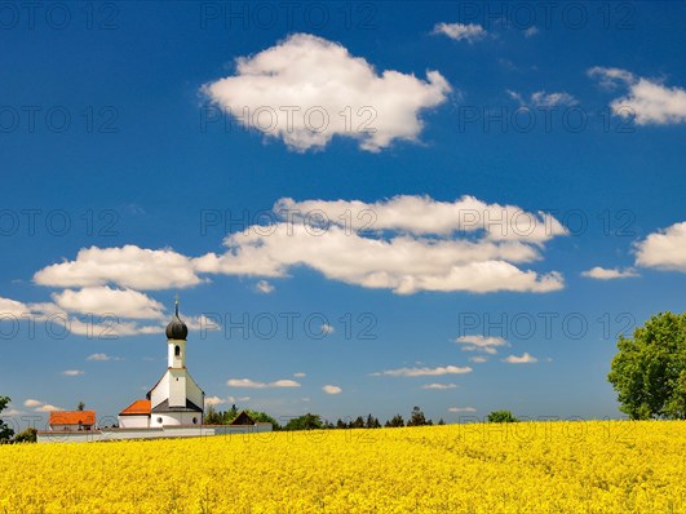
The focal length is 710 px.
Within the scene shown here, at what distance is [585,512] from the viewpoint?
19863mm

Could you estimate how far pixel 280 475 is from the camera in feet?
75.0

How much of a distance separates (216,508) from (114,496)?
309 cm

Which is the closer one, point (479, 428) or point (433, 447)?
point (433, 447)

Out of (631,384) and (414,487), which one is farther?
(631,384)

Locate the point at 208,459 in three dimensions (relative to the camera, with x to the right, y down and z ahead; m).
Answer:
(-4.89, 7.35, 25.66)

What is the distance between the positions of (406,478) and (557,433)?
15.2 m

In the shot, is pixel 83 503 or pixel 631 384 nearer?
pixel 83 503

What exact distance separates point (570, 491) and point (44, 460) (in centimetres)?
1820

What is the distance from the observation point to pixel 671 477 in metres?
25.6

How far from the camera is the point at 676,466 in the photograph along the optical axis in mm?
27267

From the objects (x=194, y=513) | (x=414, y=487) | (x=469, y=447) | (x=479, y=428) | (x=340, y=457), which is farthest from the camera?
(x=479, y=428)

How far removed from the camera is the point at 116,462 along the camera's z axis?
2447cm

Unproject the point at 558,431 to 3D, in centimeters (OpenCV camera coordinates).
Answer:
(1084, 880, 3591)

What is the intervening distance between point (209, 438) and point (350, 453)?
10056 millimetres

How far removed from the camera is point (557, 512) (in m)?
19.9

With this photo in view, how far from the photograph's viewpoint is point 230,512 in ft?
60.6

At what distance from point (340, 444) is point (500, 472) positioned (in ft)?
26.5

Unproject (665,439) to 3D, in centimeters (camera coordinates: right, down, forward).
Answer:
(1545, 875, 3430)

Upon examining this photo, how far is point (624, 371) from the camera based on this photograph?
60.4 m

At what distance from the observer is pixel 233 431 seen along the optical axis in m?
56.3

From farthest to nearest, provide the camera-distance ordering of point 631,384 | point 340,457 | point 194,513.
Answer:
1. point 631,384
2. point 340,457
3. point 194,513

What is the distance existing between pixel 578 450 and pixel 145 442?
63.4 feet
